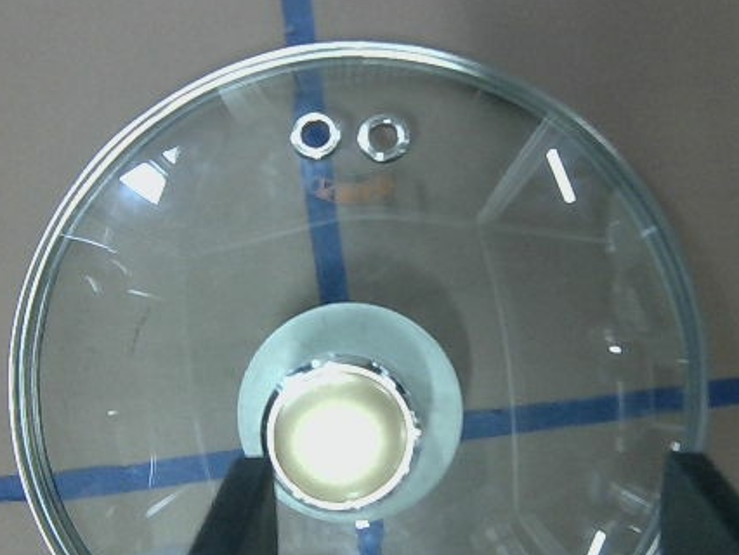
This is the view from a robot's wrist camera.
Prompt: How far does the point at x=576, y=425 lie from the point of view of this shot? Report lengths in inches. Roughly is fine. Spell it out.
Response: eleven inches

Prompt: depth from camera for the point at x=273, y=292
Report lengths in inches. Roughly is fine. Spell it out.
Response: eleven inches

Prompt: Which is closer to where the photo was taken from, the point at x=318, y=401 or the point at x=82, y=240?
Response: the point at x=318, y=401

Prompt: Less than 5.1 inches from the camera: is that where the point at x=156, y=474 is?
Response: no

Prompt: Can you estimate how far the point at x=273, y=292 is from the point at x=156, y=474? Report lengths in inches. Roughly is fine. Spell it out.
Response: three inches

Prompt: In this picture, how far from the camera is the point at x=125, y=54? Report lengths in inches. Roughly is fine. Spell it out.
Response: eleven inches

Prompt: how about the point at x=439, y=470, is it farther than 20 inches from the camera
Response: no

